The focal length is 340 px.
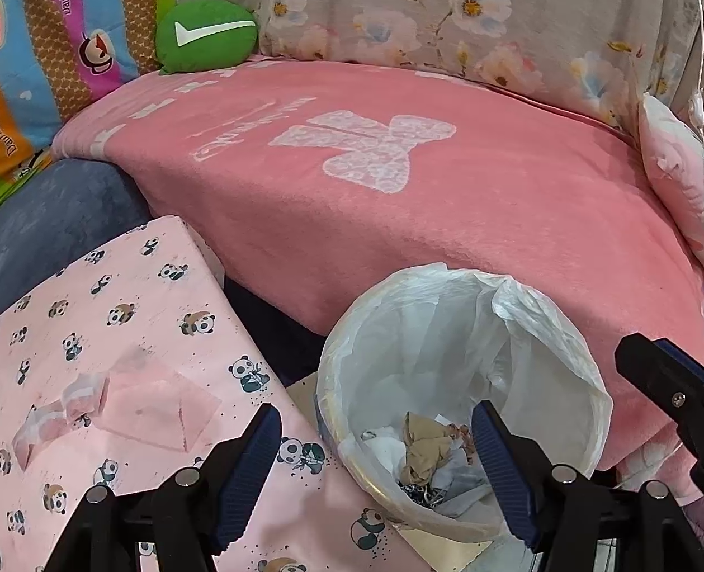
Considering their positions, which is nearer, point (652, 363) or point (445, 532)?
point (652, 363)

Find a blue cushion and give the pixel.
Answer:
[22, 243]

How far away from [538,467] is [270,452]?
8.3 cm

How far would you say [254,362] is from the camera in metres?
0.272

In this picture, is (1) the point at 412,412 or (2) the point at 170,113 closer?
(1) the point at 412,412

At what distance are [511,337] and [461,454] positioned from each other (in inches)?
7.08

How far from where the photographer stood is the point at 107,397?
0.781 feet

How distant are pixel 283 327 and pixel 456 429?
0.315m

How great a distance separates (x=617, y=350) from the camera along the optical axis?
0.109 meters

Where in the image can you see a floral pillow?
(454, 13)

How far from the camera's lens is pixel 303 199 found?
0.384 meters

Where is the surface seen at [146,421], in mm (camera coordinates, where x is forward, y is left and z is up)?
(228, 170, -105)

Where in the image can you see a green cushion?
(206, 35)

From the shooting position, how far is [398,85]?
2.229ft

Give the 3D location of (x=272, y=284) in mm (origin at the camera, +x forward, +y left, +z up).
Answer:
(503, 119, 4)

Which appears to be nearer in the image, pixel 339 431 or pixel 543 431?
pixel 339 431

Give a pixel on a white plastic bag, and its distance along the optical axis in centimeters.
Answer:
(481, 338), 35.6 centimeters

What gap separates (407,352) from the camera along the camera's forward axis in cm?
39.1

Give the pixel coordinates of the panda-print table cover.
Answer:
(90, 315)

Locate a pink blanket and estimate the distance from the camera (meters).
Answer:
[424, 175], 0.403 meters

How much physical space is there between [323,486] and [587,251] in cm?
36.8

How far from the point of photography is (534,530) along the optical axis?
55 millimetres

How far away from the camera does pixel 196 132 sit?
1.626 ft
